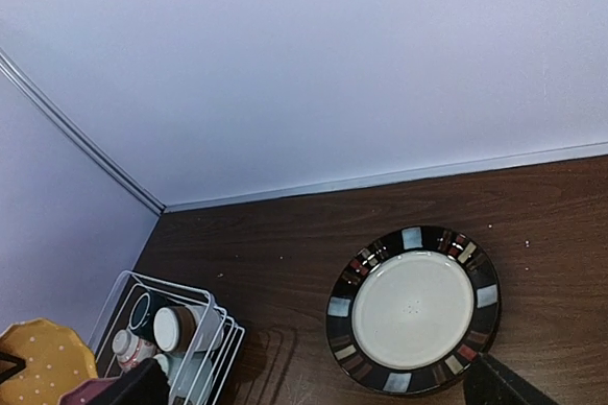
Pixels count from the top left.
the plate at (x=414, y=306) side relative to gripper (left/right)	right
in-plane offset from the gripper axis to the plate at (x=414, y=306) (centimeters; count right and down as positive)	12.5, 20.5
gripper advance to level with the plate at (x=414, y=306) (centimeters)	25.9
